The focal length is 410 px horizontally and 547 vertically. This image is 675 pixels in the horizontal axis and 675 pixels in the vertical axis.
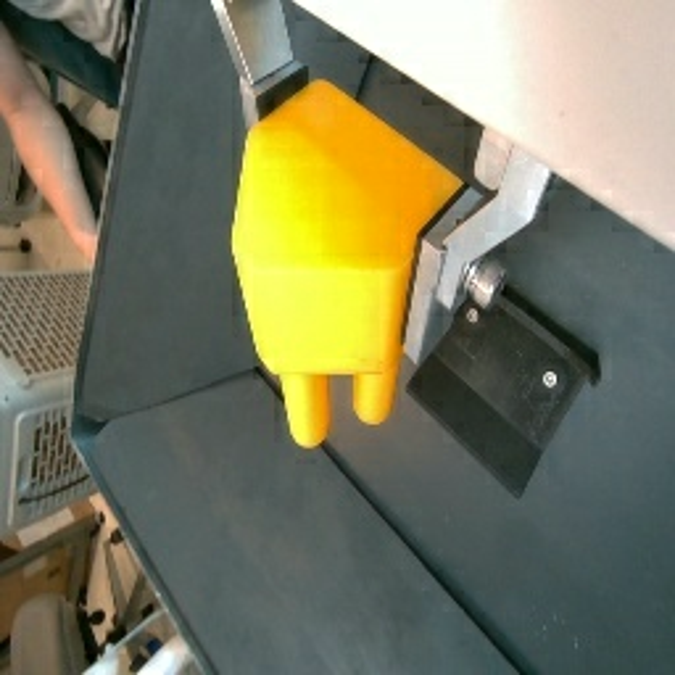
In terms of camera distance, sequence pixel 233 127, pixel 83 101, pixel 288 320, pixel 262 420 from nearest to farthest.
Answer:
pixel 288 320, pixel 233 127, pixel 262 420, pixel 83 101

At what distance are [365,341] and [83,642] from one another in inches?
82.08

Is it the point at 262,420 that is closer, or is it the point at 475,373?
the point at 475,373

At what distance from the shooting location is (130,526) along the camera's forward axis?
47.1 cm

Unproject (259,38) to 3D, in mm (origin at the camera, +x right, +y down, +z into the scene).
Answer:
(-21, -67, 121)

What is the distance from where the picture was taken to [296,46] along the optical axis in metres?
0.40

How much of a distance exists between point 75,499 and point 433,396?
3.784ft

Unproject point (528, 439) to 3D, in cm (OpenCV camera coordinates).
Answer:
(17.6, 6.8, 36.3)

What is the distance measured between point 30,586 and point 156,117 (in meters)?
2.31

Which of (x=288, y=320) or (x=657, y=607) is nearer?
(x=288, y=320)

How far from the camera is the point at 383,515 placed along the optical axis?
0.46m

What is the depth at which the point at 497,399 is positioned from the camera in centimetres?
37.4

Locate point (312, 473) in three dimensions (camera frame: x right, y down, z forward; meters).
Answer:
(-0.020, 0.117, 0.474)

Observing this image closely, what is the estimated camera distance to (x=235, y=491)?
1.555 ft

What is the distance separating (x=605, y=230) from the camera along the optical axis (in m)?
0.32

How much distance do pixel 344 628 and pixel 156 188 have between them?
39.1 centimetres

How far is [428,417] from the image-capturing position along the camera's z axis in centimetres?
41.8

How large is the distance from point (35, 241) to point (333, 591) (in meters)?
2.42

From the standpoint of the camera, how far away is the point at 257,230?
0.11 meters

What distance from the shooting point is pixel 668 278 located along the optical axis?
306 millimetres

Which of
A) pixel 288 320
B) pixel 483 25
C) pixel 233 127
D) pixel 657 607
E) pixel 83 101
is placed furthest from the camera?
pixel 83 101

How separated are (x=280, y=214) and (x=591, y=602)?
0.40 metres

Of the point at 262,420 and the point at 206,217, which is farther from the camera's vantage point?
the point at 262,420
